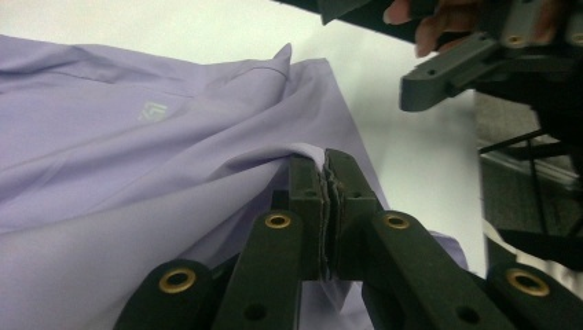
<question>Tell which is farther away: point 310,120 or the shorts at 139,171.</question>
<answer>point 310,120</answer>
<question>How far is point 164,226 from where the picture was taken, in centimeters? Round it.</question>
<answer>15 cm</answer>
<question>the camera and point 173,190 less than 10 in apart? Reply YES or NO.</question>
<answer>YES</answer>
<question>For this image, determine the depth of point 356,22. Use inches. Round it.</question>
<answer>15 in</answer>
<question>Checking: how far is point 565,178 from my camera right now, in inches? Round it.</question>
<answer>43 in</answer>
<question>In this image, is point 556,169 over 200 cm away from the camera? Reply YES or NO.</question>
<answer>NO</answer>
